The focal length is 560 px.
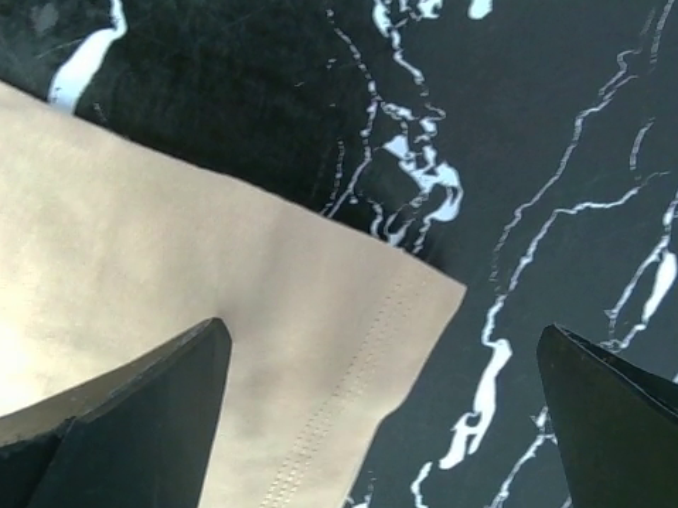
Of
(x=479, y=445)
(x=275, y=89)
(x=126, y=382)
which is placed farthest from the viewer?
(x=479, y=445)

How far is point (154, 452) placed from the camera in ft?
0.348

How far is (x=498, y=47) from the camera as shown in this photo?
0.154m

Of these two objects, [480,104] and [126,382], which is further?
[480,104]

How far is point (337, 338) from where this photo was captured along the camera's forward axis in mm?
167

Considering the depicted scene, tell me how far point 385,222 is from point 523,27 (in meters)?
0.067

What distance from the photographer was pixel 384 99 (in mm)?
150

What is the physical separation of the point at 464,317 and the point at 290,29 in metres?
0.101

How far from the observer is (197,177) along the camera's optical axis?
0.143 m

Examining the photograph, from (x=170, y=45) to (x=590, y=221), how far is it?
138 millimetres

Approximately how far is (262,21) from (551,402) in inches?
4.61

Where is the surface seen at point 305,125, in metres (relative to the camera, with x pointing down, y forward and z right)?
(-0.033, 0.146, -0.009)

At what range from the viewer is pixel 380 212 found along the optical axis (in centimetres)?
15.9

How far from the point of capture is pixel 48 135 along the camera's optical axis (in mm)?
131

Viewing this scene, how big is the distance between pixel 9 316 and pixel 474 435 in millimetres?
149

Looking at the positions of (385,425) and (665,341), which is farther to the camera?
(665,341)

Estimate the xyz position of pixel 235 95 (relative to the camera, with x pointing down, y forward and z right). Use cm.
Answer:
(-3.9, 14.0, -2.5)

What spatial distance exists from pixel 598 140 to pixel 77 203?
0.151 metres

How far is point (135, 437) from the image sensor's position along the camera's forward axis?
0.323 feet

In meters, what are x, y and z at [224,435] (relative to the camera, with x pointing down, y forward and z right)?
(0.054, 0.166, -0.034)

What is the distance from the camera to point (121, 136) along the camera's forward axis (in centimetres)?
13.6

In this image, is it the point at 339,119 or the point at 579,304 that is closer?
the point at 339,119

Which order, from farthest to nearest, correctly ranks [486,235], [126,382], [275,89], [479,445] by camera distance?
[479,445] → [486,235] → [275,89] → [126,382]
